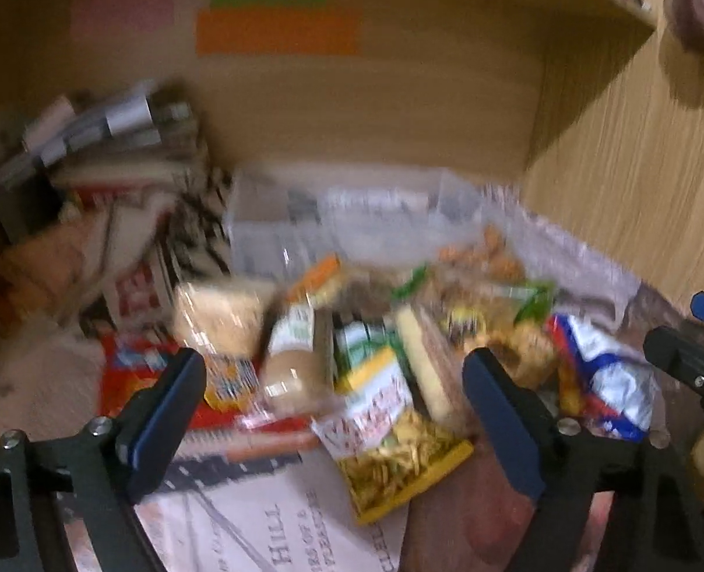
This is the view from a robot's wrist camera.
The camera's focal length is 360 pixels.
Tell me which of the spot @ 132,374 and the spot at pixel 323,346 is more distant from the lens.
The spot at pixel 323,346.

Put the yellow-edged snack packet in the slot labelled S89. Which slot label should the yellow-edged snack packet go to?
Slot S89

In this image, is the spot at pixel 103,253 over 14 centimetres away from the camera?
Yes.

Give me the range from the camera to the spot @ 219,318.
19.7 centimetres.

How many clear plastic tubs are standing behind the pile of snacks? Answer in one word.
One

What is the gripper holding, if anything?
Nothing

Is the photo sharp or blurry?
The photo is blurry, especially toward the back and left side.

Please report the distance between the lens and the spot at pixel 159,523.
12.9 centimetres.

